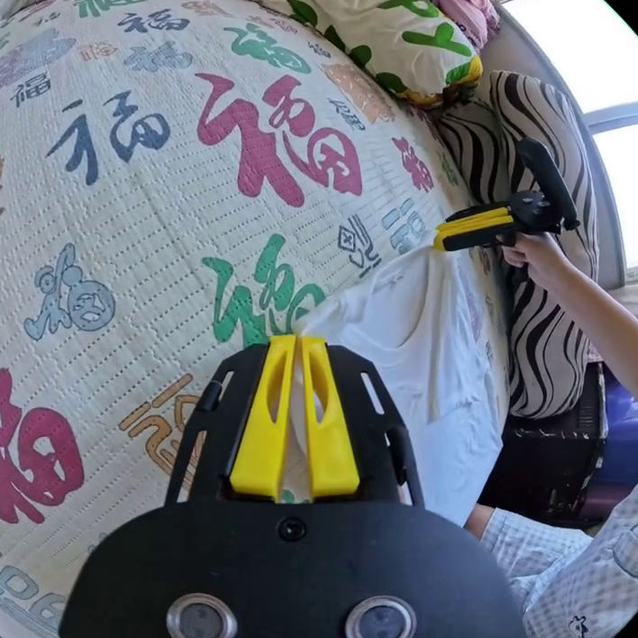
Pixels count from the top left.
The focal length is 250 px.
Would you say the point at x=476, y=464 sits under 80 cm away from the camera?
yes
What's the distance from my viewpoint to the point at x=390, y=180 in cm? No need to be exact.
35
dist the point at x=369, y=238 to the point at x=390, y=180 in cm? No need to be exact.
14
